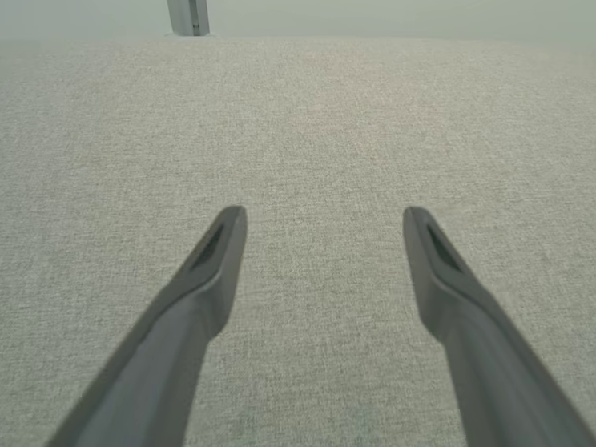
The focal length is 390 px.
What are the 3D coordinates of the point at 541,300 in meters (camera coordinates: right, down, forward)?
(0.121, 0.038, 0.191)

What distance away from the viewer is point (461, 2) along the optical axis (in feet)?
2.133

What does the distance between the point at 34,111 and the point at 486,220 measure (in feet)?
1.021

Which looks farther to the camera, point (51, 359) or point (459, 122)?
point (459, 122)

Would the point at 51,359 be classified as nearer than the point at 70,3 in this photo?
Yes

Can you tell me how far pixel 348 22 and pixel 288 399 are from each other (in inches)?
26.28

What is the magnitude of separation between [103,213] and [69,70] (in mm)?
185

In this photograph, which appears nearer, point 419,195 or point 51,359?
point 51,359

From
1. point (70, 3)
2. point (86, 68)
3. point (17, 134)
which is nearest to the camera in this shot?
point (17, 134)

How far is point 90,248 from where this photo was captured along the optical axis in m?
0.199

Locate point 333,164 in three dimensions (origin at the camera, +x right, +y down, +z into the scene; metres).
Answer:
(0.022, -0.037, 0.240)

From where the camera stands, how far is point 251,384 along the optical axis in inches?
6.55

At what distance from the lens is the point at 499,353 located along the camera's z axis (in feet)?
0.208

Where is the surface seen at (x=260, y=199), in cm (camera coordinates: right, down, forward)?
(-2.1, -1.4, 22.1)

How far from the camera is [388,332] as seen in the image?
18.0cm

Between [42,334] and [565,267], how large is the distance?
256mm

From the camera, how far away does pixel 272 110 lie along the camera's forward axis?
278 mm

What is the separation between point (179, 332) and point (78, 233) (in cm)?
16.1

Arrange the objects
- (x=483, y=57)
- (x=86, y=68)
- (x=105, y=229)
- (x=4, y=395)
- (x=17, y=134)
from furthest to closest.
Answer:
(x=483, y=57) → (x=86, y=68) → (x=17, y=134) → (x=105, y=229) → (x=4, y=395)

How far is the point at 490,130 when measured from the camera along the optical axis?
27.1 cm

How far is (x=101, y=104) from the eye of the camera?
281mm

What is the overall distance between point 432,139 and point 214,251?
0.214 meters

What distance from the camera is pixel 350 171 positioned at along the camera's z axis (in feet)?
0.777
